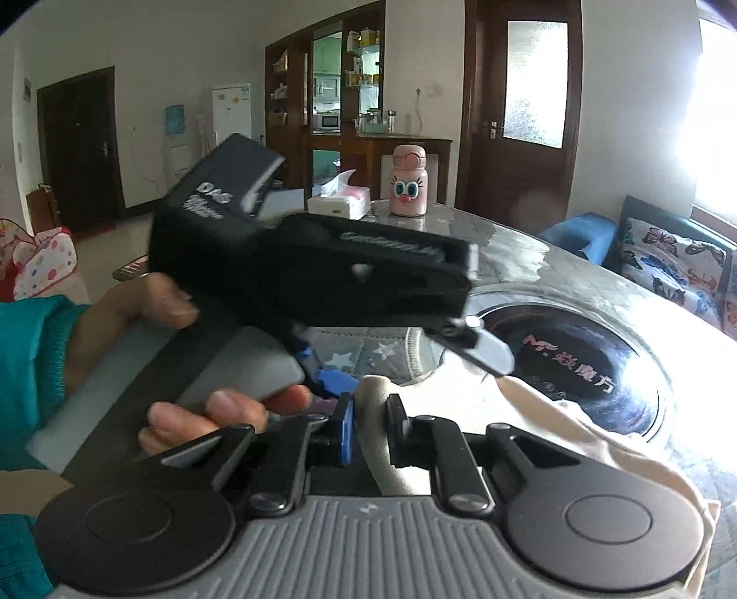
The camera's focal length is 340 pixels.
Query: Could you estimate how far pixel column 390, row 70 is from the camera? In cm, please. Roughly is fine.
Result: Approx. 228 centimetres.
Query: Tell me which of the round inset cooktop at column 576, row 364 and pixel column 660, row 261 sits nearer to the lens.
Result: The round inset cooktop at column 576, row 364.
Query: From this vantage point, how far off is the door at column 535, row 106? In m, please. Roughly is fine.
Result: Approx. 1.86 metres.
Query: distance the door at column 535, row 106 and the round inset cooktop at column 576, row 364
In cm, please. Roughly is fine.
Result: Approx. 240 centimetres.
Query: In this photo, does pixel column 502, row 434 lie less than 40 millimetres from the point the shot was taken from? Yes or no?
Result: No.
